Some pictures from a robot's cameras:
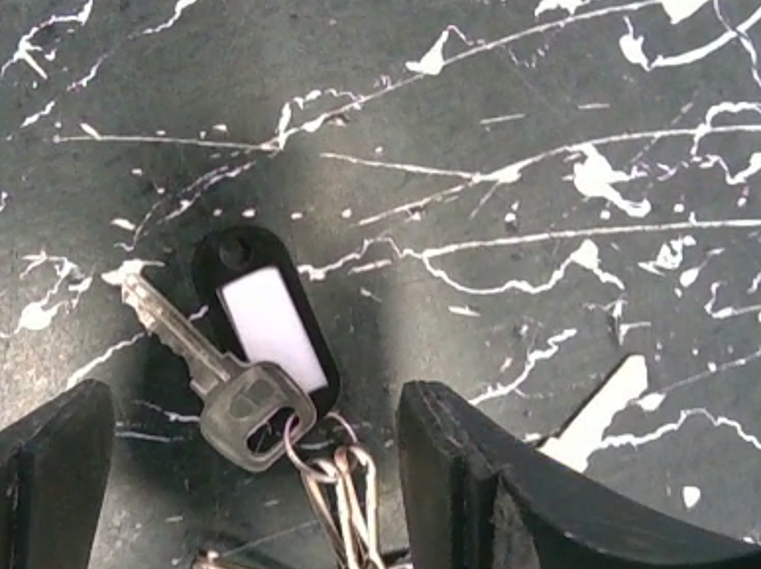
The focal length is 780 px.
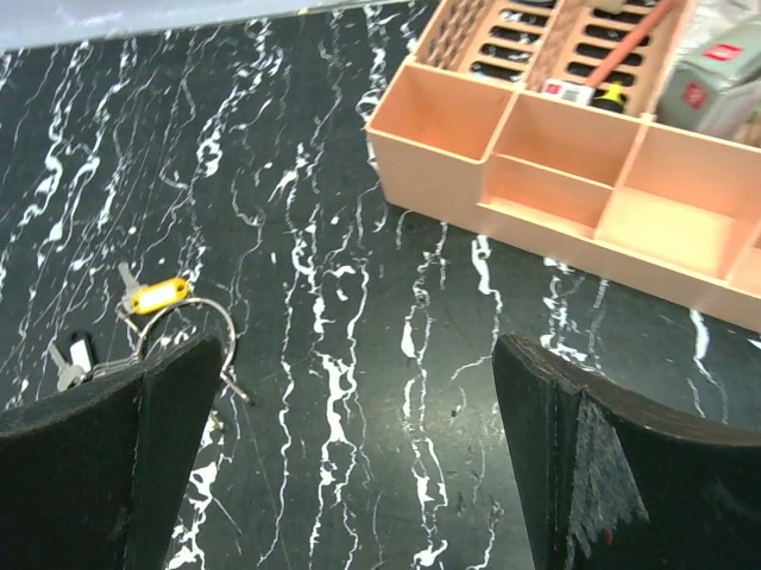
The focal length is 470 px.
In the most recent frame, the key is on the left.
